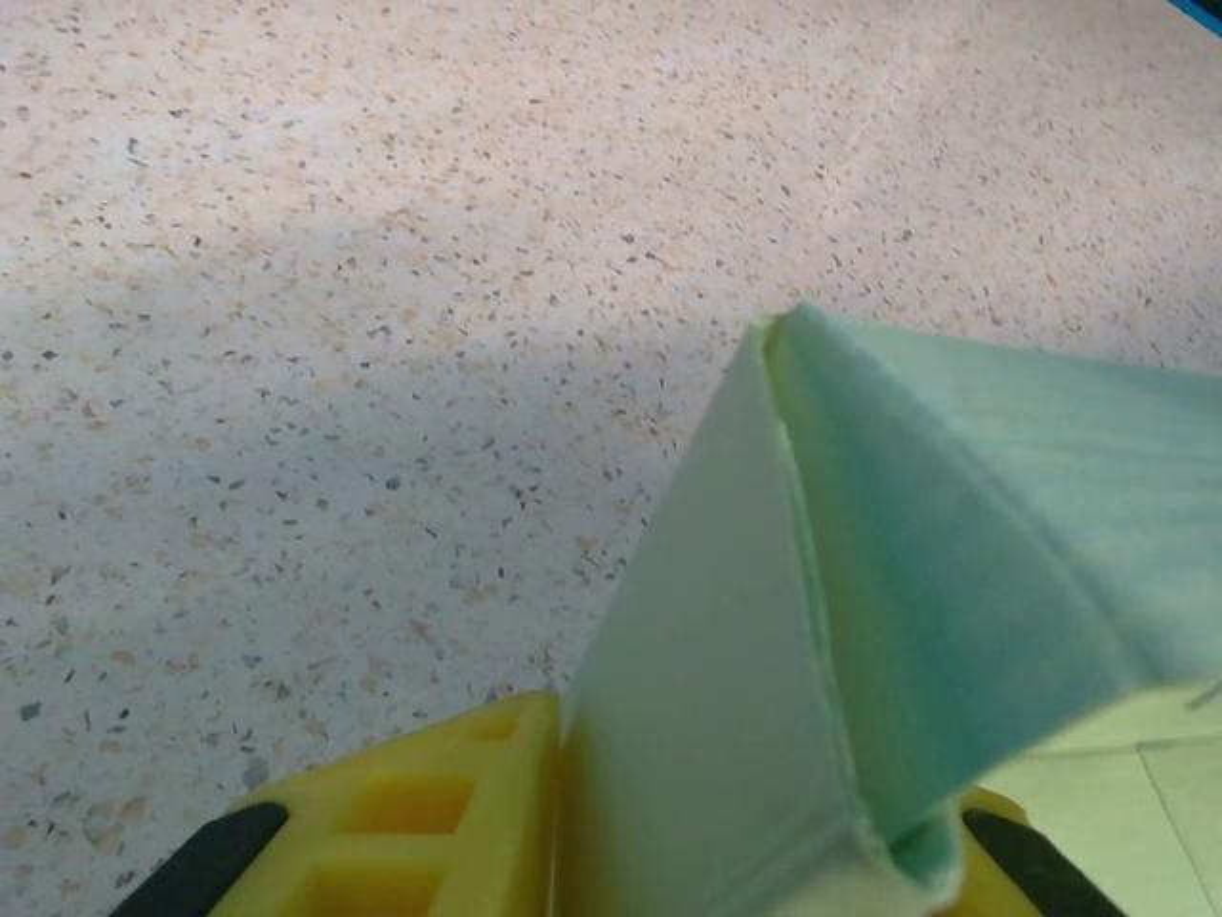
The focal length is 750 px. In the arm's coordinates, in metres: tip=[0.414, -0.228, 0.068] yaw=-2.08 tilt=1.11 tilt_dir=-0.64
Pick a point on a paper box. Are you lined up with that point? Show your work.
Paper box: pixel (745, 631)
Going straight down, the gripper lands at: (621, 730)
Offset right in the image: about 0.004 m
Offset up in the image: about 0.000 m
Image right, in the arm's axes = (cos(yaw), sin(yaw)) = (cos(-2.08), sin(-2.08)) = (-0.487, -0.873)
Image up, in the arm's axes = (-sin(yaw), cos(yaw)) = (0.873, -0.487)
Move = offset right * image right + offset up * image up = 0.004 * (-0.487, -0.873) + 0.000 * (0.873, -0.487) = (-0.002, -0.003) m
New position = tip + move = (0.414, -0.228) + (-0.002, -0.003) = (0.412, -0.231) m
Distance to move = sqrt((-0.002)^2 + (-0.003)^2) = 0.004 m
Lined up (within 0.02 m)? 0.004 < 0.02, so yes
